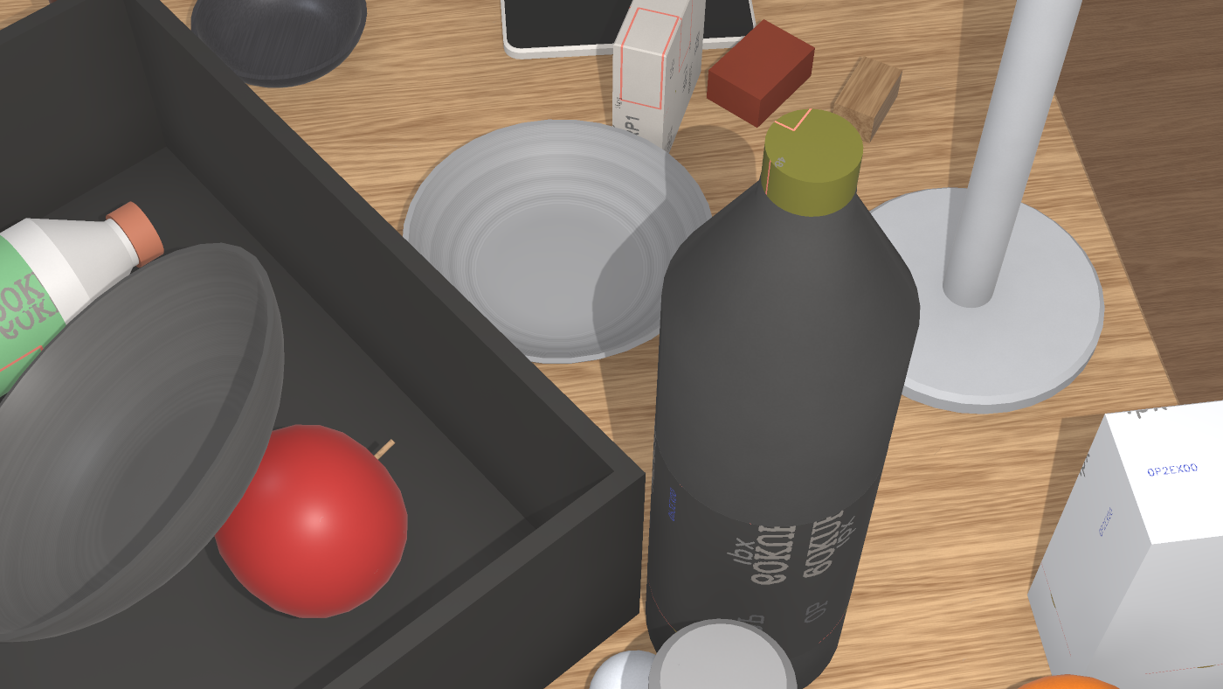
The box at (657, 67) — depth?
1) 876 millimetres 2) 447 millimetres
1
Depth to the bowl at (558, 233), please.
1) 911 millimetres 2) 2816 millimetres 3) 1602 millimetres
1
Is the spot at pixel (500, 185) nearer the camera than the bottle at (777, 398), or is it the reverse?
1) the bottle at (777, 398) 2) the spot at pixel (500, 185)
1
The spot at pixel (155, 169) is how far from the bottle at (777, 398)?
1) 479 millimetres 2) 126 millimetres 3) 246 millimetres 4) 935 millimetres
1
